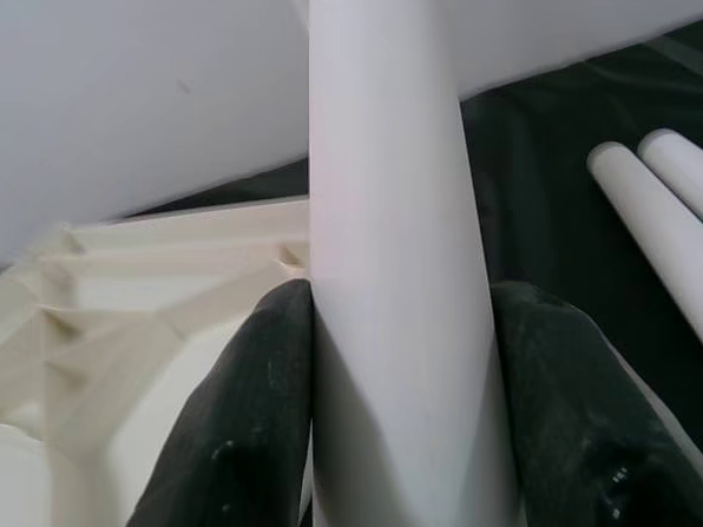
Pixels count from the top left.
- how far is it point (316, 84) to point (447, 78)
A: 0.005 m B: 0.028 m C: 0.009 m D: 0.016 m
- B
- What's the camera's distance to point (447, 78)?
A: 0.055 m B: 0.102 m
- B
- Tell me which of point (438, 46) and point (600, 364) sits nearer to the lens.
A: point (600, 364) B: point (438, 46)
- A
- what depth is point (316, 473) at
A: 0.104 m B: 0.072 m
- B
